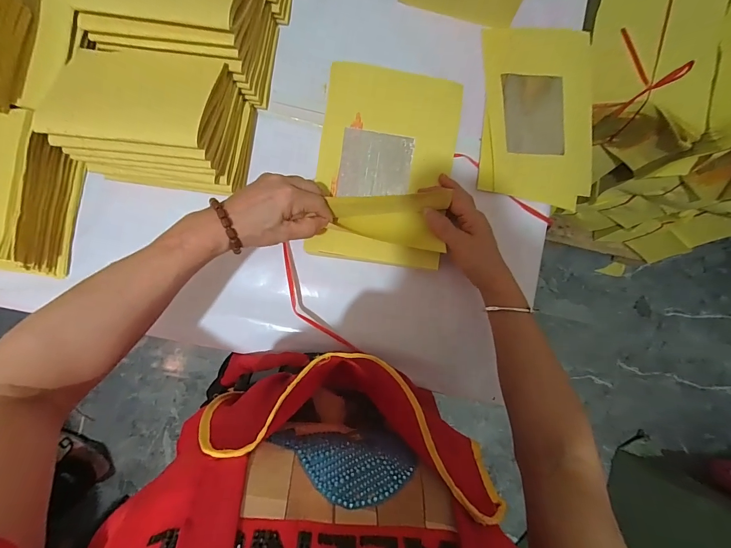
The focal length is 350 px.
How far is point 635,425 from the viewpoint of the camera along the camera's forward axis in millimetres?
1402

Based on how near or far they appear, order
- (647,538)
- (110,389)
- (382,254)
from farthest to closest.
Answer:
(110,389)
(647,538)
(382,254)

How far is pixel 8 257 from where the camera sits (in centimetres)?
36.3

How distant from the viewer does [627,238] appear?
1.25 meters

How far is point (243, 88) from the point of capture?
1.367ft

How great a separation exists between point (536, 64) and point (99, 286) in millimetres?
580

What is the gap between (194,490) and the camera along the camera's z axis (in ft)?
0.58

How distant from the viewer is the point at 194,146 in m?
0.34

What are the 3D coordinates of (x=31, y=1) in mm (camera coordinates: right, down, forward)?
(-354, -289, 373)

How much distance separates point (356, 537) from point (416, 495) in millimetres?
40

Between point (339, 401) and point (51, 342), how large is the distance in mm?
213

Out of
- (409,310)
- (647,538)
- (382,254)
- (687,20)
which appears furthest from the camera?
(647,538)

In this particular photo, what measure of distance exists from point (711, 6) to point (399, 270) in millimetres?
697

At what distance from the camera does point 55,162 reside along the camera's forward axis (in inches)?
15.95

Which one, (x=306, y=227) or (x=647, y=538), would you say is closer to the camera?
(x=306, y=227)

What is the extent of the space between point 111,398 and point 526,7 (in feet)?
5.37

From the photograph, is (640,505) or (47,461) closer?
(47,461)

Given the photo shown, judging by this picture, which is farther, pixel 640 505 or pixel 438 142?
pixel 640 505

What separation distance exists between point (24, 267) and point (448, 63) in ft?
1.90

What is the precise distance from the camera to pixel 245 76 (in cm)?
40.3

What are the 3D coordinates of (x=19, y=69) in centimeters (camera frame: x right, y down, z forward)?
(-36.8, -21.7, 37.4)

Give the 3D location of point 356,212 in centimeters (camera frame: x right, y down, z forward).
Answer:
(-1.1, -7.2, 41.2)

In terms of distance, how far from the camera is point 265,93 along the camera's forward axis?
449 millimetres
